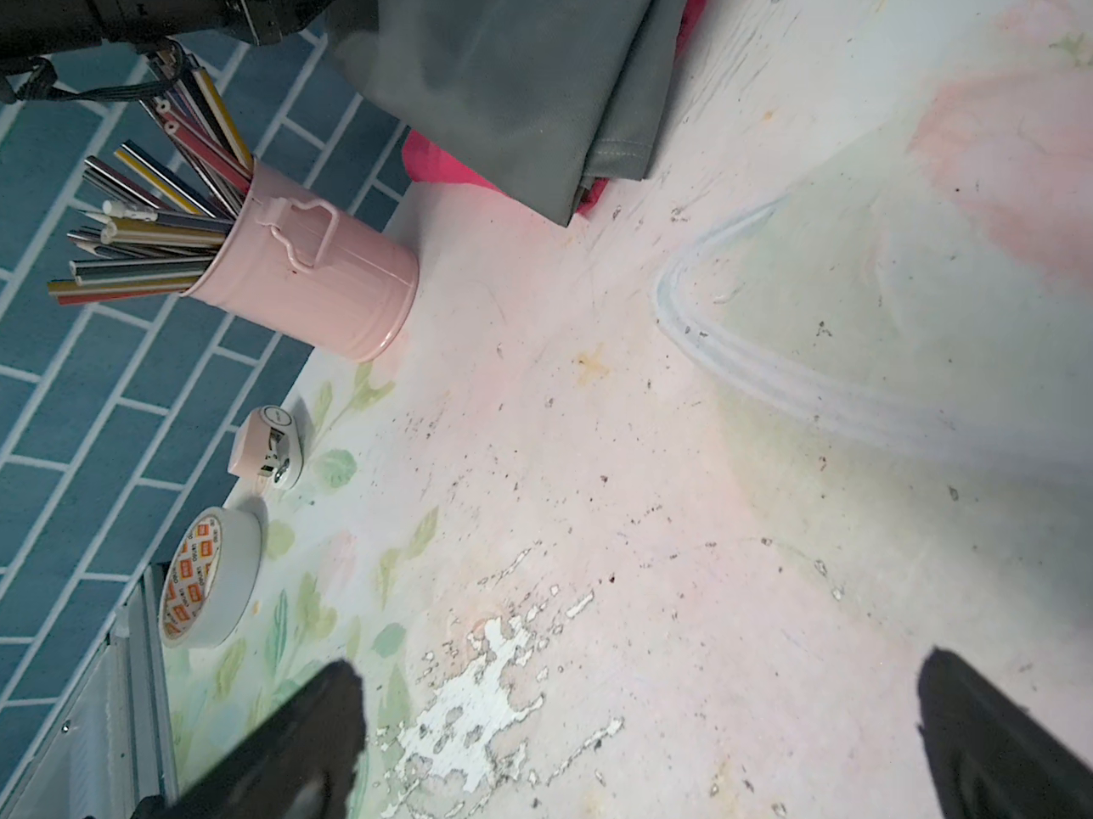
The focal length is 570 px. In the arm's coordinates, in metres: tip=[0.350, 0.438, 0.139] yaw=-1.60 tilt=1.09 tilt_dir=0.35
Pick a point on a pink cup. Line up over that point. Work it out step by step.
Pink cup: at (303, 272)
Going straight down, the gripper lands at: (847, 685)
Error right in the picture ≈ -0.270 m
Error up in the picture ≈ 0.214 m
Picture right, in the arm's axes = (cos(yaw), sin(yaw)) = (cos(-1.60), sin(-1.60)) = (-0.029, -1.000)
Picture up, in the arm's axes = (-sin(yaw), cos(yaw)) = (1.000, -0.029)
Move = error right × picture right + error up × picture up = -0.270 × (-0.029, -1.000) + 0.214 × (1.000, -0.029) = (0.222, 0.264) m
New position = tip + move = (0.350, 0.438) + (0.222, 0.264) = (0.572, 0.702) m
Distance to move = √(0.222² + 0.264²) = 0.345 m
Lined up already (within 0.02 m)? 0.345 ≥ 0.02, so no
